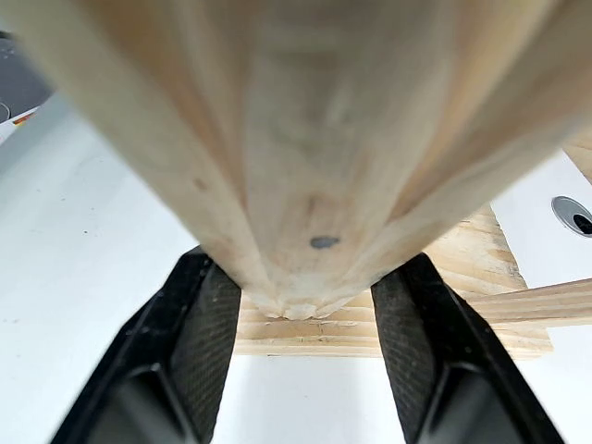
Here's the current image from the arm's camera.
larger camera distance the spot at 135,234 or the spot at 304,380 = the spot at 135,234
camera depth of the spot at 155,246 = 208 mm
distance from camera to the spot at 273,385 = 172 mm
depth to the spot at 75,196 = 218 mm
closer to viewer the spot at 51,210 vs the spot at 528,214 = the spot at 51,210
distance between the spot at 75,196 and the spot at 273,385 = 205 mm
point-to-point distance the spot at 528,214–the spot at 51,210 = 436 mm
